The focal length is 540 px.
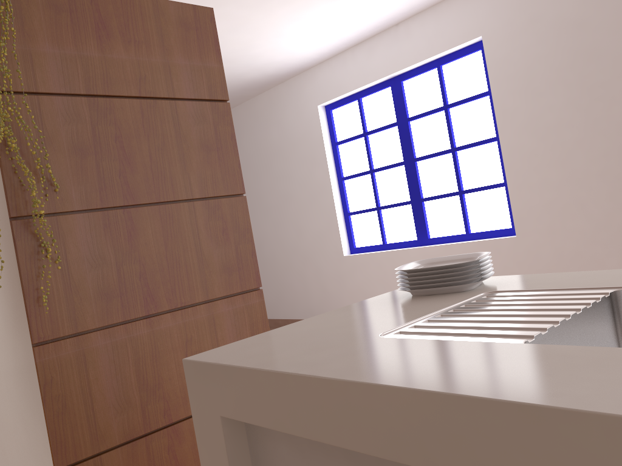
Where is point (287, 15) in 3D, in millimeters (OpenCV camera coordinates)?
(-162, -1508, 3730)

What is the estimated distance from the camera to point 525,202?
371 cm

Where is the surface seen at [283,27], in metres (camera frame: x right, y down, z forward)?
(-0.20, -1.50, 3.92)

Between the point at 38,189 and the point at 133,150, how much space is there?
0.36 m

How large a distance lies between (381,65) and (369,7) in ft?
2.18

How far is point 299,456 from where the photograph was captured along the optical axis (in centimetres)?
90

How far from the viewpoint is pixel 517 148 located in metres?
3.70

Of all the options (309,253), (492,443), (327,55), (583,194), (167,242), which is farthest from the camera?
(309,253)

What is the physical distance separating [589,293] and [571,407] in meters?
0.60

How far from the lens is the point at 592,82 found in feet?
10.8

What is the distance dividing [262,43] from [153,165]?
2502mm

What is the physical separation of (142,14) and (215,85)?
38cm

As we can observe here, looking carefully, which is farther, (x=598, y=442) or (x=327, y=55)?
(x=327, y=55)

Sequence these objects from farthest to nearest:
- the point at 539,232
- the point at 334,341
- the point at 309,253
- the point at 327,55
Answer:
the point at 309,253 > the point at 327,55 > the point at 539,232 > the point at 334,341

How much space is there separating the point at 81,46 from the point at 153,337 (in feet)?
3.46

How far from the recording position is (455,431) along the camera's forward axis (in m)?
0.60

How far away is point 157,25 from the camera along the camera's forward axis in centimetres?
208

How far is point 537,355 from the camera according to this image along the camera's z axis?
2.25 feet

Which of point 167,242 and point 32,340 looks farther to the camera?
point 167,242

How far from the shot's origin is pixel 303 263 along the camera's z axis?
5499 mm

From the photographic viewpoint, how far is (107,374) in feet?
5.95

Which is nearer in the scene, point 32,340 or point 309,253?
point 32,340

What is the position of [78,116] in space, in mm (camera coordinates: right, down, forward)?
(-795, -398, 1844)
